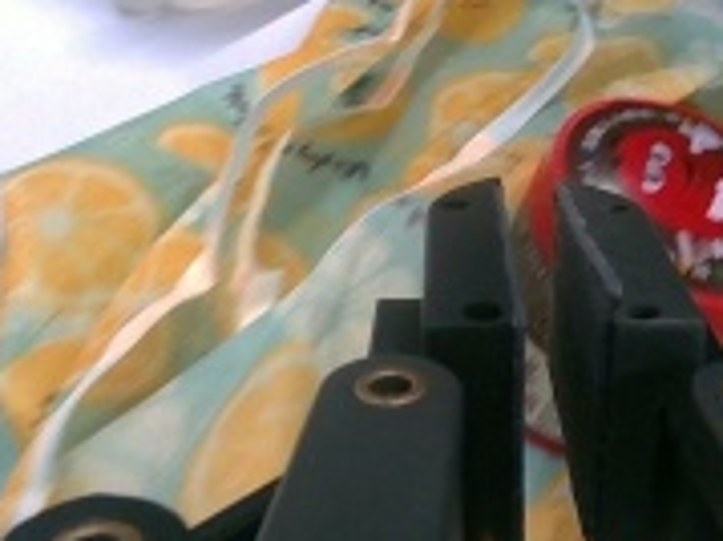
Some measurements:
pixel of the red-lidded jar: column 684, row 211
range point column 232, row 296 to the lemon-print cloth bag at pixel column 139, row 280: 2.0 cm
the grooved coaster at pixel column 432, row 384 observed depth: not visible
